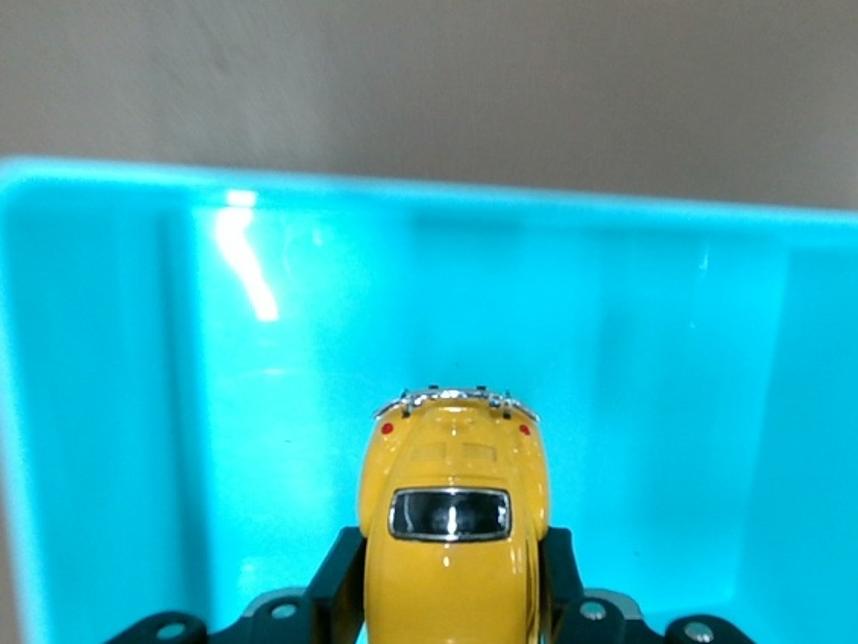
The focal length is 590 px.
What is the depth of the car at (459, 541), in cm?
13.6
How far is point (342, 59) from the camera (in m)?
0.244
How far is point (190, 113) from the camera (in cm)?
23.7
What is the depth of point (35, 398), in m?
0.157
